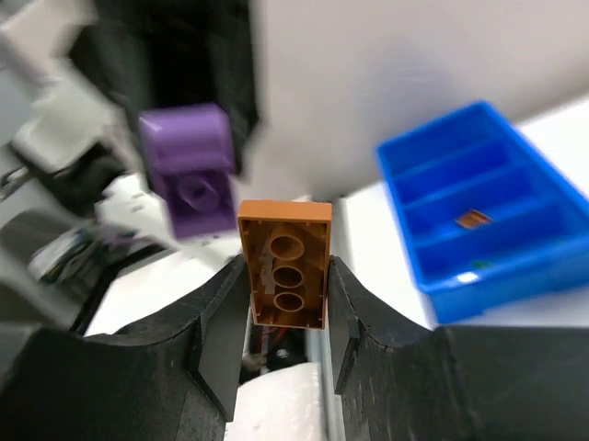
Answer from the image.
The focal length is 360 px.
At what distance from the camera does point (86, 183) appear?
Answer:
457mm.
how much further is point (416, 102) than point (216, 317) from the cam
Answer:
586mm.
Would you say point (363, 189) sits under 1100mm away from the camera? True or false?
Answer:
True.
